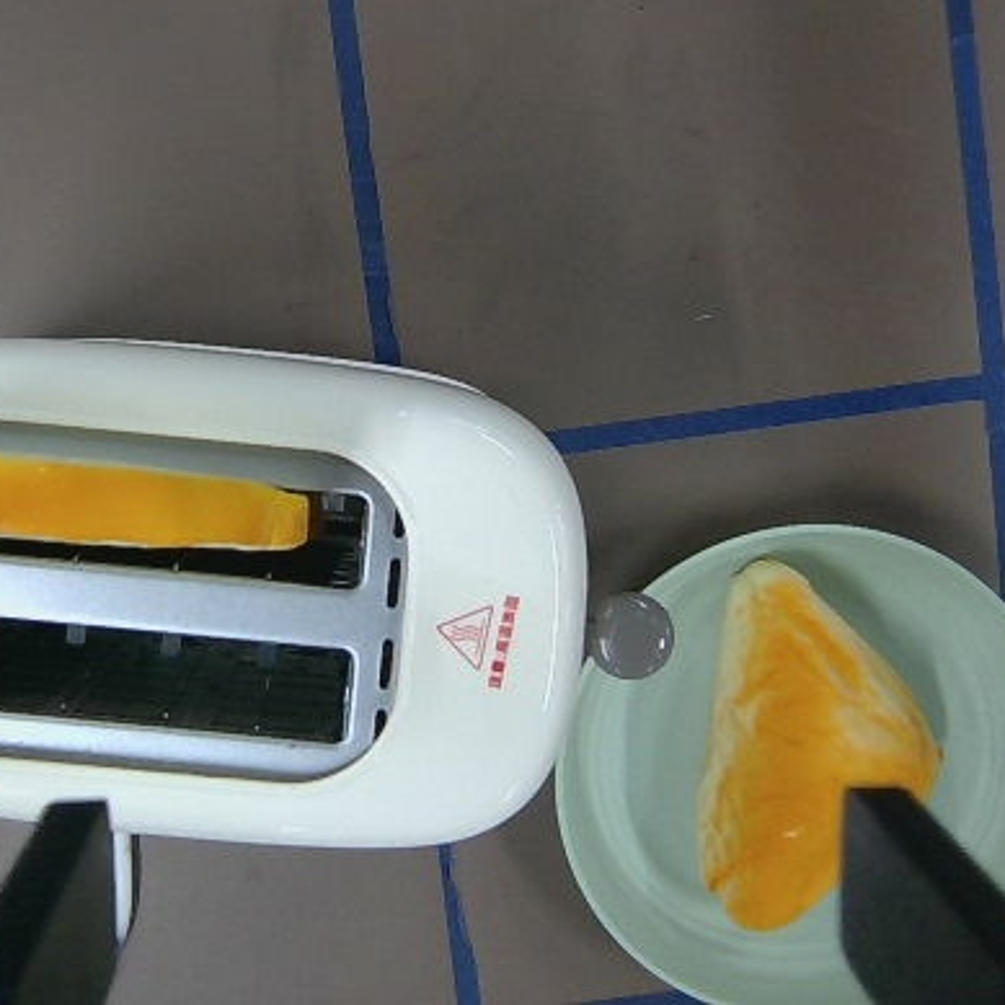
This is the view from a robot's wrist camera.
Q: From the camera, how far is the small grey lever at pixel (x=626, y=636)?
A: About 33.6 centimeters
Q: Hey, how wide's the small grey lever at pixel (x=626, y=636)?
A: About 2.3 centimeters
